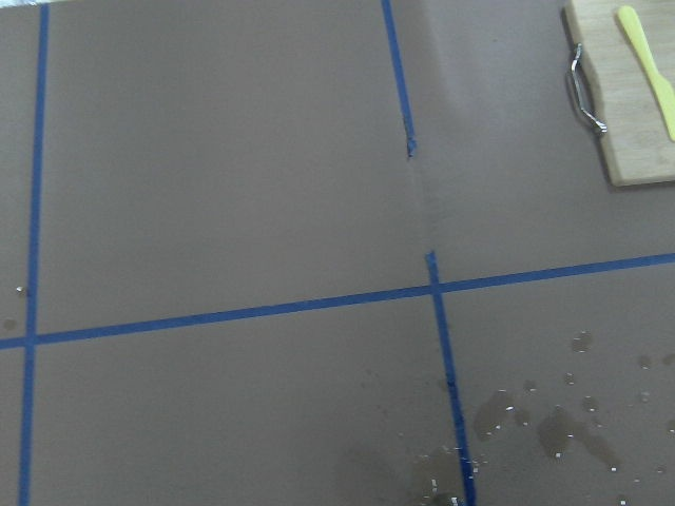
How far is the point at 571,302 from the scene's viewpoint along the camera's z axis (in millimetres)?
502

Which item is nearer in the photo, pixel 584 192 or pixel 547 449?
pixel 547 449

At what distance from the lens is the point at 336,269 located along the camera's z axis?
50.3 cm

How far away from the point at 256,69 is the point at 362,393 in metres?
0.37

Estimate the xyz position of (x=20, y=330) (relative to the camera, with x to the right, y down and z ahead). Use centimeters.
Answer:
(-31.0, 7.3, 47.7)

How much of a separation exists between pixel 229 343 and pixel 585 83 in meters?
0.49

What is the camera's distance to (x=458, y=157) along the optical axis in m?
0.54

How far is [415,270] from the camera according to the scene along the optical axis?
0.51m

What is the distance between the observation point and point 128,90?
1.786 ft

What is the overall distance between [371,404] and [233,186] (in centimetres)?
26.5

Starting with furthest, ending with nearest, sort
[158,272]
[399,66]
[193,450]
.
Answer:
1. [399,66]
2. [158,272]
3. [193,450]

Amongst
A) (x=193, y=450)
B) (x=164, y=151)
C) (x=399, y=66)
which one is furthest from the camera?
(x=399, y=66)

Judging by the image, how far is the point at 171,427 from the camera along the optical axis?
0.46 m

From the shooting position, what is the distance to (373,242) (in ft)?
1.68

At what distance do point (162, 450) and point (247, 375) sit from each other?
0.10 meters

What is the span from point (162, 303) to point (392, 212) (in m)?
0.25

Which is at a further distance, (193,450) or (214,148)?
(214,148)

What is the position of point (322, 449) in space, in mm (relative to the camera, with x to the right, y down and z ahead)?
(-15, 182, 460)

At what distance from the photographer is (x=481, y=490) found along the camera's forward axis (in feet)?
1.49

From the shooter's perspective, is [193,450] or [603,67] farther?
[603,67]

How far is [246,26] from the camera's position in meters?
0.57

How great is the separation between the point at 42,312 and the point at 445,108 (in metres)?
0.47

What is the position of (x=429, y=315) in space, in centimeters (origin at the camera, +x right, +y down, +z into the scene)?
(9.2, 6.0, 49.4)
